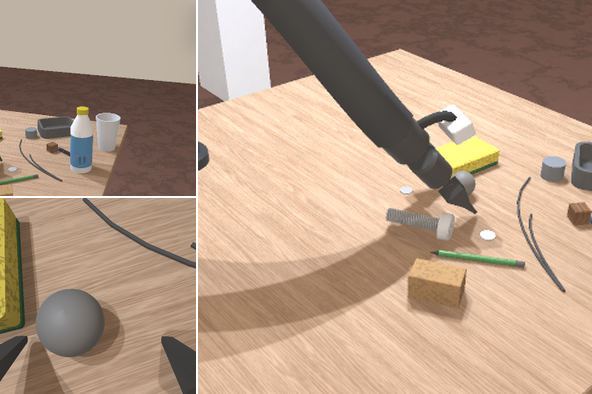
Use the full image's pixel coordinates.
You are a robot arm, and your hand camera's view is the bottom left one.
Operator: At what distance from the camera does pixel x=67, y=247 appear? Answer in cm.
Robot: 16.2
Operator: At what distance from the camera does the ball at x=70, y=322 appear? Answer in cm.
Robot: 9.4
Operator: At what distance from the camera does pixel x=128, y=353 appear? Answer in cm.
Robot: 12.2
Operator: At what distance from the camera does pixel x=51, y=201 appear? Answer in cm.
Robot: 18.6
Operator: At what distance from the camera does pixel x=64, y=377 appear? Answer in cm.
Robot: 12.1
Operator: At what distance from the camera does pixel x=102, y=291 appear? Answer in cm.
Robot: 14.2
